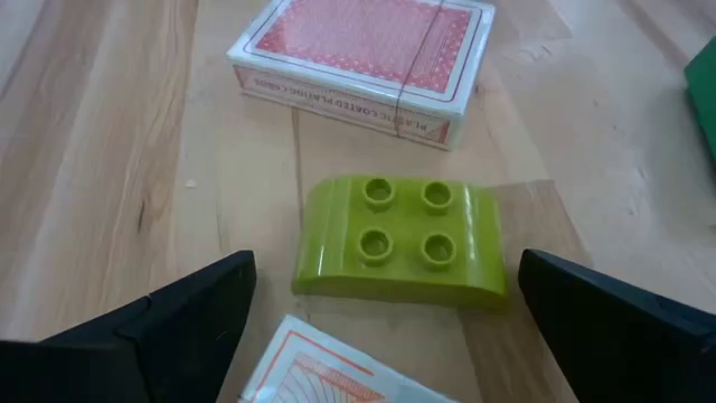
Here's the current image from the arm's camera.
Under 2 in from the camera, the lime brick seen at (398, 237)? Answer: no
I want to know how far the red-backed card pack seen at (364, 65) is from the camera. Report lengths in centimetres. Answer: 13.5 cm
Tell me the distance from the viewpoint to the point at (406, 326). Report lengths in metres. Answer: 0.104 m
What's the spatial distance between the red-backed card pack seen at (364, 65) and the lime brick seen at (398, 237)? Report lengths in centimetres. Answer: 7.2 cm
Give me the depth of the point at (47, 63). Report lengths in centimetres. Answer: 16.3 cm
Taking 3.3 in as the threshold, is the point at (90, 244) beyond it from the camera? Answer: yes
